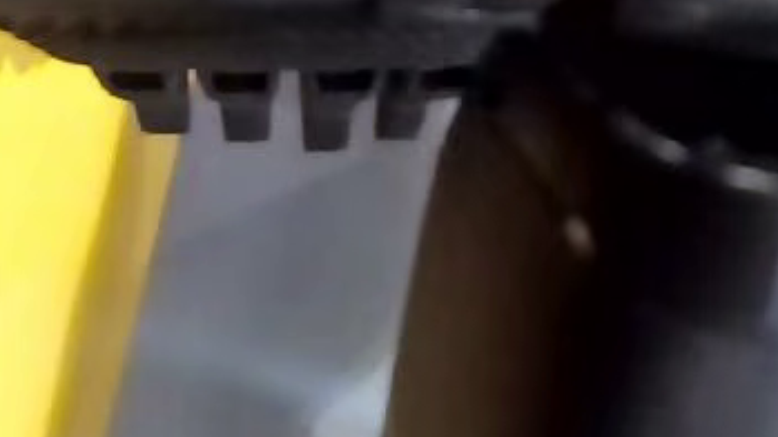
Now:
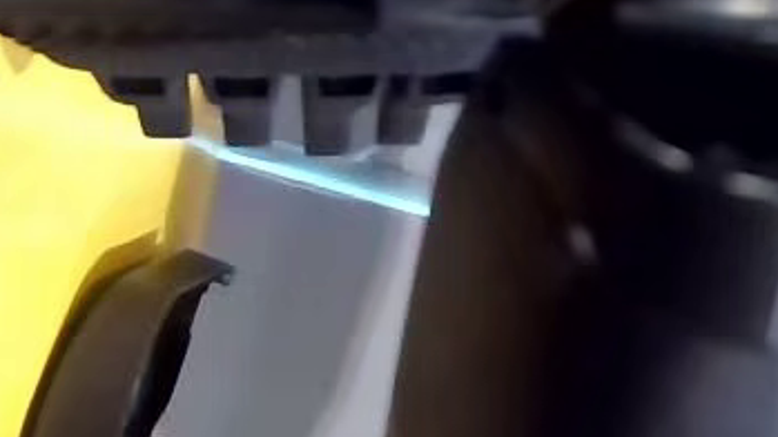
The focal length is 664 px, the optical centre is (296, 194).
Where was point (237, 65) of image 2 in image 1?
on the gripper
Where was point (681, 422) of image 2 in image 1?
on the gripper
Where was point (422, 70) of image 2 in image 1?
on the gripper
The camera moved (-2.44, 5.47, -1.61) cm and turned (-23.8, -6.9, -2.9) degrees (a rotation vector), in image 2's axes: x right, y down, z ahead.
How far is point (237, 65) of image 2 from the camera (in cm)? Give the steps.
Same point in image 1: it moves with the camera, so can't triangulate
Estimated depth ≈ 7.9 cm
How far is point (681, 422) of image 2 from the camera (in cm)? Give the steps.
Same point in image 1: it moves with the camera, so can't triangulate
Estimated depth ≈ 4.6 cm
